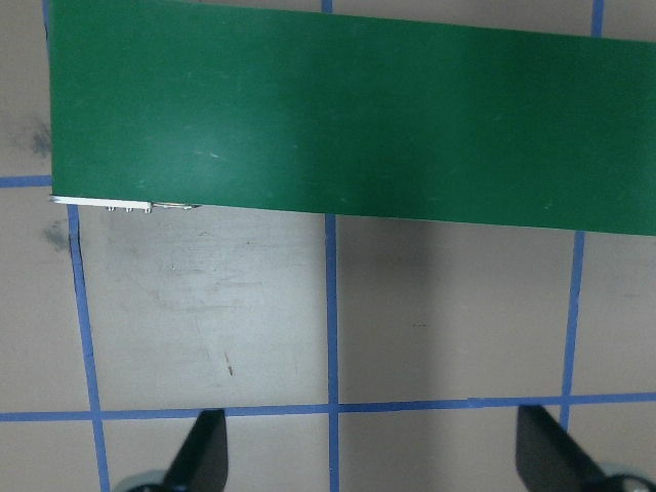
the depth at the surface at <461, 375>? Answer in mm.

481

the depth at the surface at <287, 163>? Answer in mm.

368

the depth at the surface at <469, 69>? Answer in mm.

364

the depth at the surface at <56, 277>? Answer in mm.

453

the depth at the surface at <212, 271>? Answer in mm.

455

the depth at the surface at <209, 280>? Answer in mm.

457

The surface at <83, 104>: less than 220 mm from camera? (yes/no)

no

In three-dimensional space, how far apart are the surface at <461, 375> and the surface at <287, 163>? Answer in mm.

281

